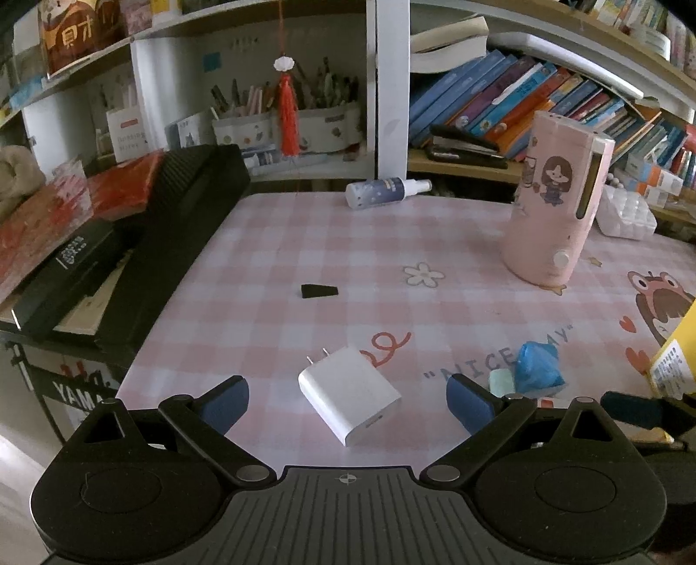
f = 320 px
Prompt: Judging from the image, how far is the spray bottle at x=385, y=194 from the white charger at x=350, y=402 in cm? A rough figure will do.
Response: Around 29cm.

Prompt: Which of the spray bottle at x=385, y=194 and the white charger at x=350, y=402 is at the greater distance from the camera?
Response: The spray bottle.

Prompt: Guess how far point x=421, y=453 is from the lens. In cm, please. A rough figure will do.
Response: Around 18cm.

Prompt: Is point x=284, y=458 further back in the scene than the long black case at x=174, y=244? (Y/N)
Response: N.

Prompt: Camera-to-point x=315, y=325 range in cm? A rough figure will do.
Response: Around 26cm.

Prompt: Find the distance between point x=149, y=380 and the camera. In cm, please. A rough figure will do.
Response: Around 22cm.

